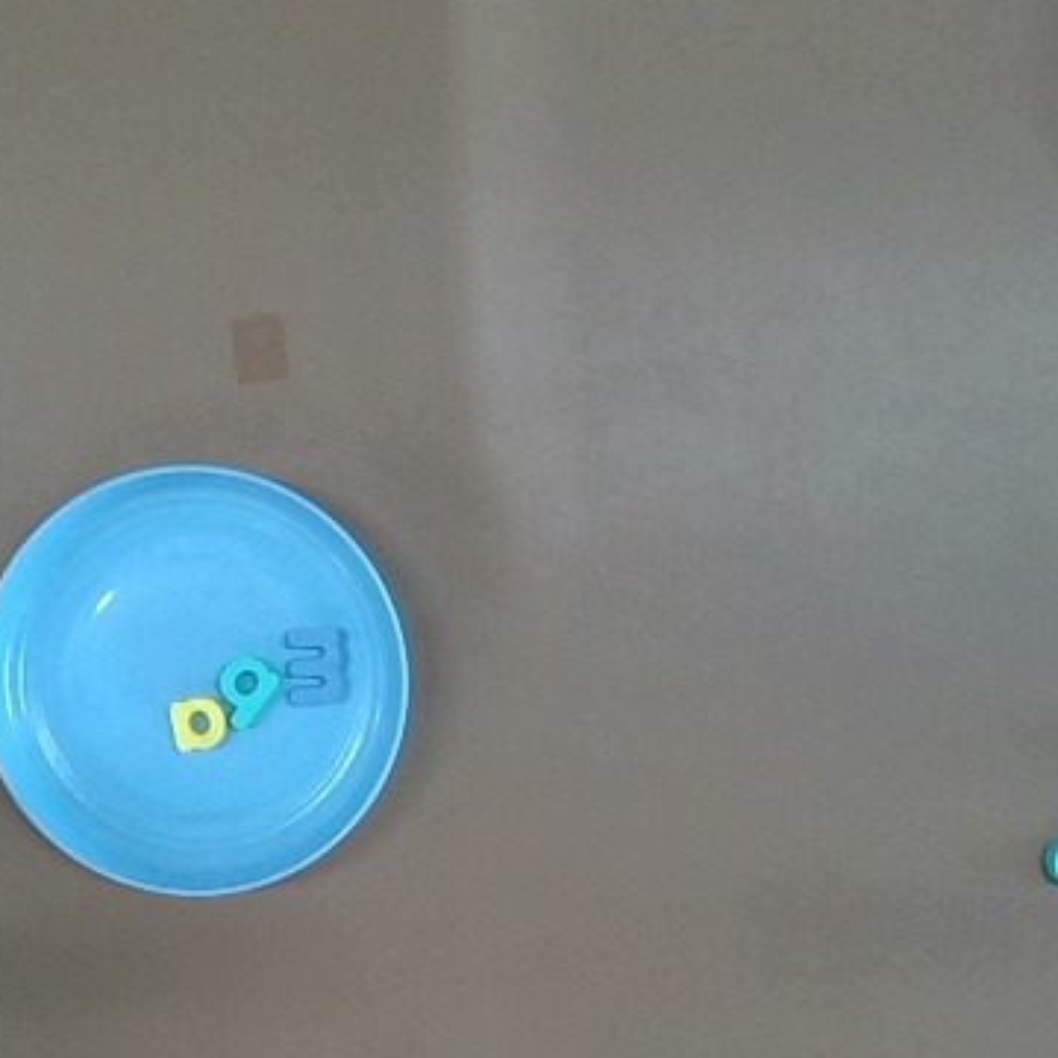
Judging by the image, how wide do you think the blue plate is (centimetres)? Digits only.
19.7
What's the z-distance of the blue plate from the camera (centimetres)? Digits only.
53.6
